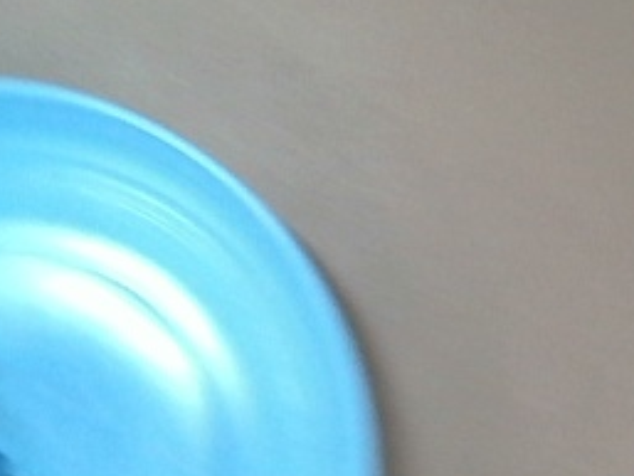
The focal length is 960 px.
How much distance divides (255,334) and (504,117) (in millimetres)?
90

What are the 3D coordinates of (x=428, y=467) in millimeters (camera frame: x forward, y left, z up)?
(251, -30, -61)

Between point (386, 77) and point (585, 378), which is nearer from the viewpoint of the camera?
point (585, 378)

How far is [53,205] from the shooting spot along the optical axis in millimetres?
266

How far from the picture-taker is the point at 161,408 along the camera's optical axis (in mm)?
257

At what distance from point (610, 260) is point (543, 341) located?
2.9 cm

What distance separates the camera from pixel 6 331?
26.5 centimetres

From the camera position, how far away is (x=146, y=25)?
28.0 centimetres

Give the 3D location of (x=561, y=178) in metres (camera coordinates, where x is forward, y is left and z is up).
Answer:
(0.259, -0.067, 0.016)

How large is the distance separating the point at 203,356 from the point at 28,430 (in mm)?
50

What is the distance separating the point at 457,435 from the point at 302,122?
96 mm

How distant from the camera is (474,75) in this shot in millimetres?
267

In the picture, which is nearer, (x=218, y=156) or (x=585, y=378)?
(x=585, y=378)

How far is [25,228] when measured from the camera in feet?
0.878

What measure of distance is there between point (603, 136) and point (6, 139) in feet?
0.518

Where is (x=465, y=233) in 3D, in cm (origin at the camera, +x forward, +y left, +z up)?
(26.0, -4.0, 0.1)

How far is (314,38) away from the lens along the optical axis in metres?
0.274

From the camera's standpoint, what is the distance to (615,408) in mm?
247

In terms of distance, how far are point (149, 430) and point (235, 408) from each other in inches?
0.94

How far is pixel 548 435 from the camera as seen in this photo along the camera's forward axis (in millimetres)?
248
